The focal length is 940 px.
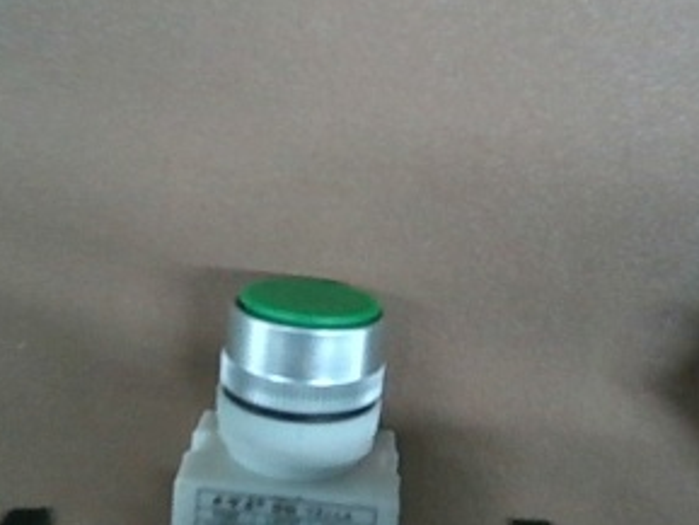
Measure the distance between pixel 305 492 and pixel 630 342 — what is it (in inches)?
2.60

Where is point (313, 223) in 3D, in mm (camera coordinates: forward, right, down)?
(169, -7, -7)

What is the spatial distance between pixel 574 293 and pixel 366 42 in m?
0.059

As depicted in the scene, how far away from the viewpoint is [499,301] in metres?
0.172

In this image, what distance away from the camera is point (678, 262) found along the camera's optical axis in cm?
16.9

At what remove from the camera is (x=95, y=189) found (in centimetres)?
16.8

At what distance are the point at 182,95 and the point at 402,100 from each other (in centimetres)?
3.9

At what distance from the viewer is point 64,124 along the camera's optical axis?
16.5cm

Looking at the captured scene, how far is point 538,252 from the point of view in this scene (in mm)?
170

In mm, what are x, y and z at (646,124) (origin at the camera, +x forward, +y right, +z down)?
(164, 52, -24)

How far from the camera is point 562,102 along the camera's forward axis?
0.163 metres

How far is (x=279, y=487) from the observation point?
153mm

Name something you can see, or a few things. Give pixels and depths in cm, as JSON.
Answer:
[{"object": "green-capped button", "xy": [281, 489], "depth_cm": 15.3}]

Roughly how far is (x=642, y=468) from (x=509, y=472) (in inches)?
0.99

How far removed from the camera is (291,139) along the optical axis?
0.543ft
